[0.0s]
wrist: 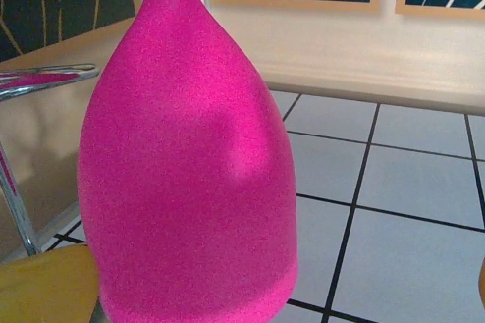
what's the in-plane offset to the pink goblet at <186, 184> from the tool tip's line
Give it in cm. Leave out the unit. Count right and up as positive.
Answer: [-2.9, 0.8]
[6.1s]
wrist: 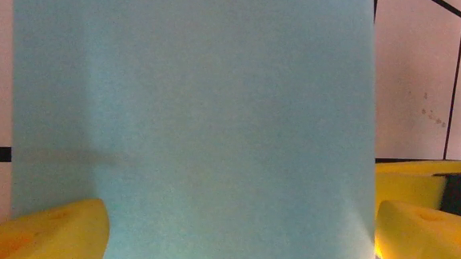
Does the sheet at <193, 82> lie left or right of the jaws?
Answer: left
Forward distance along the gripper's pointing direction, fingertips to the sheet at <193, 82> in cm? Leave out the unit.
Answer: 2.7
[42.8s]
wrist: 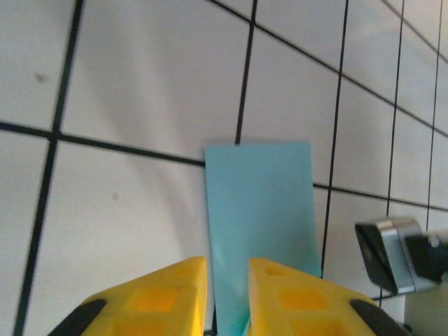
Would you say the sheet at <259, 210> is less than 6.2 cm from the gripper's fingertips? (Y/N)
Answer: N.
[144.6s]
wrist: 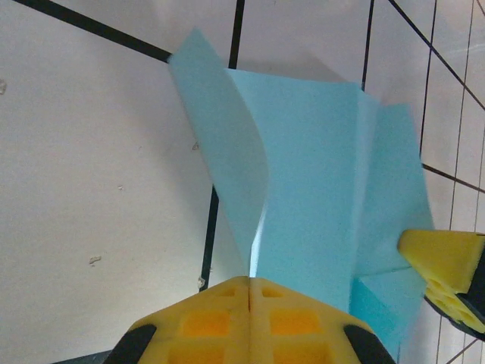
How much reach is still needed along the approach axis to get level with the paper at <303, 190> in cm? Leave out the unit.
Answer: 5.8
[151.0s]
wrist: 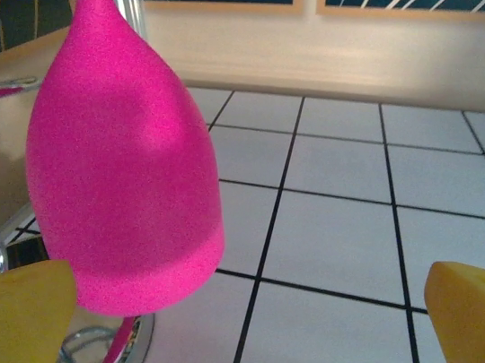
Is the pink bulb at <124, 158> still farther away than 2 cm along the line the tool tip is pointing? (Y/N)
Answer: Y.
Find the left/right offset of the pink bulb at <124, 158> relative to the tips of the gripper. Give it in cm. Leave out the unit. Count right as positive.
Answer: -4.1
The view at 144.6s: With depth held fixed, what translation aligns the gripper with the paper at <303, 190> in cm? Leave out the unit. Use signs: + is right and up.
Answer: [2.8, 0.6]
